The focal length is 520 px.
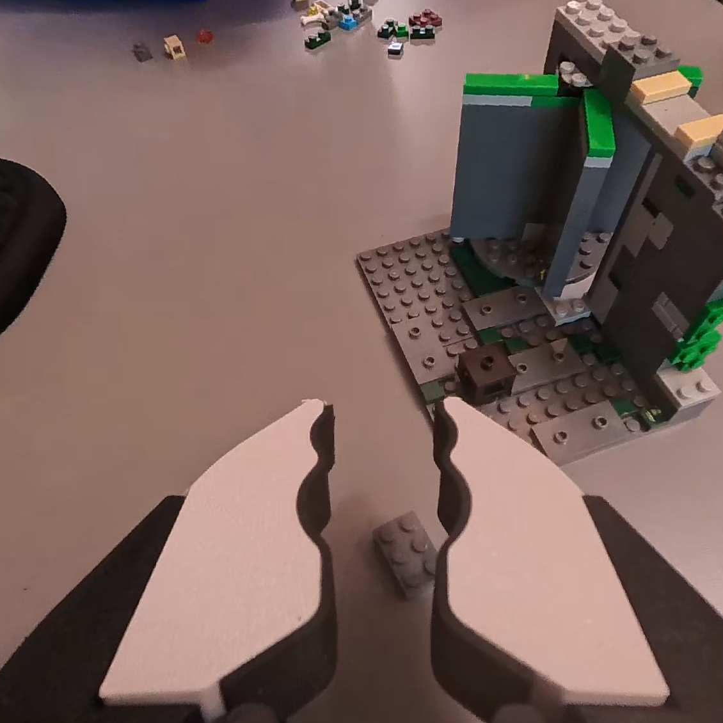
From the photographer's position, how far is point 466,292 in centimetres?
23.3

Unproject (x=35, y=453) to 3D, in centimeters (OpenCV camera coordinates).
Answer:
(-12.7, 3.9, 20.5)

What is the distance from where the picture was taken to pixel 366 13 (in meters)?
0.38

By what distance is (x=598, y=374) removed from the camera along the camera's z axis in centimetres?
19.9

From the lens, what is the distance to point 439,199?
27.5cm

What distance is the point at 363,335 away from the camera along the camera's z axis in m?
0.23

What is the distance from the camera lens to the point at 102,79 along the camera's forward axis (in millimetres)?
366

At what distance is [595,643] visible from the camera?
6.2cm

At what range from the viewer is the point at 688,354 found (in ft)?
0.56

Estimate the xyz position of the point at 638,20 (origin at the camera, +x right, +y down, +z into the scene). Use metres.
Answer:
(0.180, -0.212, 0.361)

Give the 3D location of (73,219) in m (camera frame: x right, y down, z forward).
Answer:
(-0.146, -0.068, 0.287)

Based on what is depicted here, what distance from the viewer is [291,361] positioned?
22.2 centimetres

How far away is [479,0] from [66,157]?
28.7 centimetres
